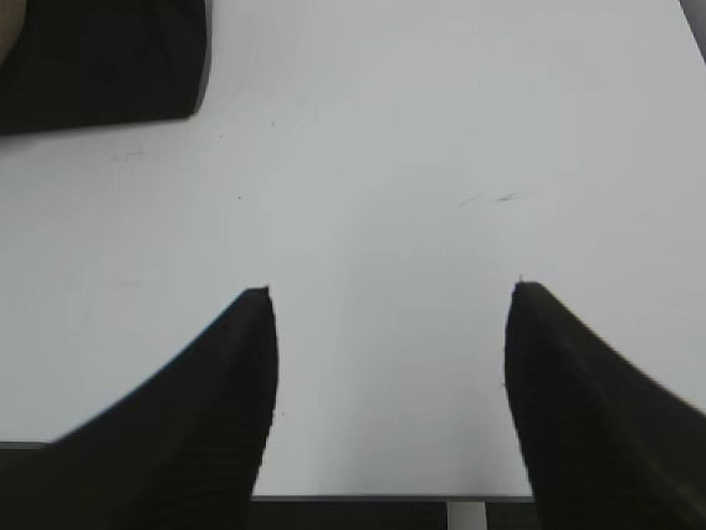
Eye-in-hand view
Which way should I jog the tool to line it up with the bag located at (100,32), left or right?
left
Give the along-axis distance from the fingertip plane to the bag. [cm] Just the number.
28.8
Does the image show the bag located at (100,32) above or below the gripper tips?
above
